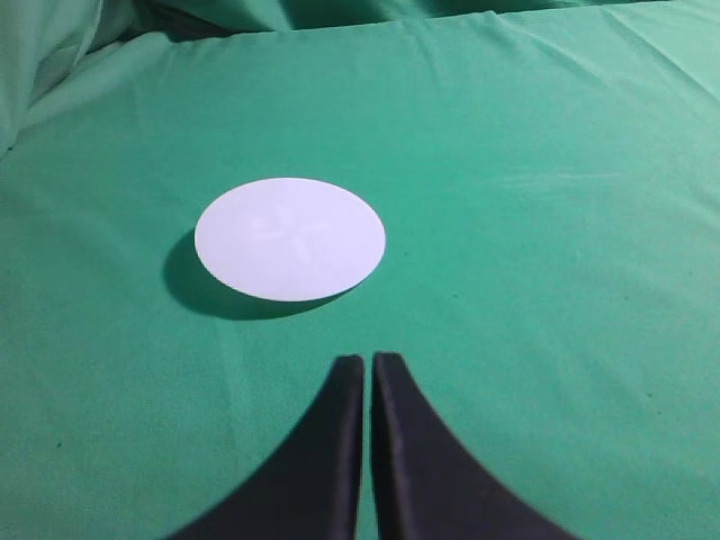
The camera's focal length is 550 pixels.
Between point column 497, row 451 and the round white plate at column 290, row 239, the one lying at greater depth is the round white plate at column 290, row 239.
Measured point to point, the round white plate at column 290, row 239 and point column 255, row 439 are 13.4 cm apart.
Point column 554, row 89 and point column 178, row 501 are 44.9 cm apart.
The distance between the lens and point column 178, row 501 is 22.9 cm.
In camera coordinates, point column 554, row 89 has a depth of 50.5 cm.
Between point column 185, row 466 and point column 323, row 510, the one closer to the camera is point column 323, row 510.
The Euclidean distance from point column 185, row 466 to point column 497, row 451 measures 13.5 cm.
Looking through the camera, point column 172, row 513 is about 22.5 cm away.
